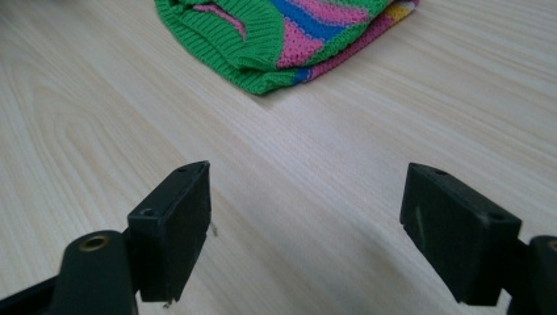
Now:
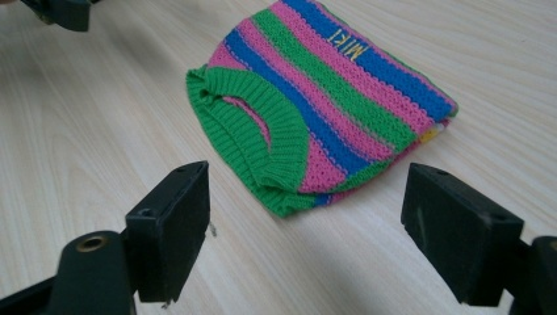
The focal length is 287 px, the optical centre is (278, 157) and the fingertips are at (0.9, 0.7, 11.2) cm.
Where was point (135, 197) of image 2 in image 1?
[108, 103]
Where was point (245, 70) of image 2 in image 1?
out of view
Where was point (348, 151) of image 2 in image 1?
[324, 26]
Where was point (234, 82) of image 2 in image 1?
out of view
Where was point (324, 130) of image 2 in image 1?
[298, 14]
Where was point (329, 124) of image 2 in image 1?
[302, 8]
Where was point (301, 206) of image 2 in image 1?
[281, 80]
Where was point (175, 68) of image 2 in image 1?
out of view
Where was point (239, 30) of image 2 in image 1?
out of view
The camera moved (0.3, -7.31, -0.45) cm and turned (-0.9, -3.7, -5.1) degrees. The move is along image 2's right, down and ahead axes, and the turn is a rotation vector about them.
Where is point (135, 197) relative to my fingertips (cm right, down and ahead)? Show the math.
In image 1: (108, 103)
Lens distortion: small
Corrected for the turn = (108, 103) rotated by (0.9, 3.7, 5.1) degrees = (137, 87)
Disparity in y = 87 - 197 = -110 px
Pixels from centre = 87 - 157 = -70 px
Depth = (focal length · move down - pixels from centre · move ahead) / disparity = (287 · (-7.31) - (-70) · (-0.45)) / (-110) = (-2097.97 - 31.5) / (-110) = -2129.47 / (-110) = 19.4 cm
Right of the camera = (x - centre x) · depth / focal length = (135 - 278) · 19.4 / 287 = -9.7 cm
Down from the camera = (y - centre y) · depth / focal length = (197 - 157) · 19.4 / 287 = 2.7 cm
From the fingertips = (right, down, depth) - fingertips = (-9.7, 2.7, 19.4) - (0.9, 0.7, 11.2) = (-10.6, 2.0, 8.2) cm
Between the fingers? no
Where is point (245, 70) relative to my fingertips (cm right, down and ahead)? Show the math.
In image 1: out of view, so can't triangulate
Depth ≈ 21.3 cm
Right of the camera = (x - centre x) · depth / focal length = (245 - 278) · 21.3 / 287 = -2.4 cm
Down from the camera = (y - centre y) · depth / focal length = (70 - 157) · 21.3 / 287 = -6.5 cm
From the fingertips = (right, down, depth) - fingertips = (-2.4, -6.5, 21.3) - (0.9, 0.7, 11.2) = (-3.3, -7.2, 10.1) cm
Between the fingers? no
